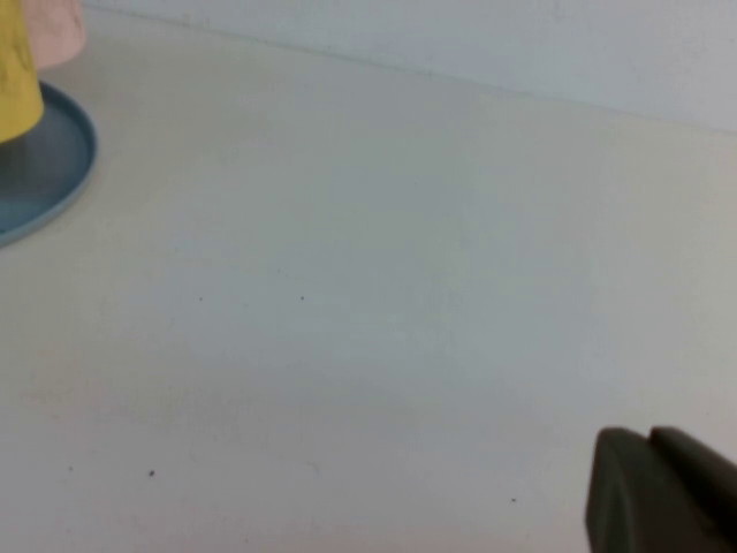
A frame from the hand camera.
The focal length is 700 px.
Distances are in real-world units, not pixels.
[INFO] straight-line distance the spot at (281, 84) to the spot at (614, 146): 0.248 metres.
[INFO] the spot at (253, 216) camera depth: 0.388 metres.
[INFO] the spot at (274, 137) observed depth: 0.450 metres.
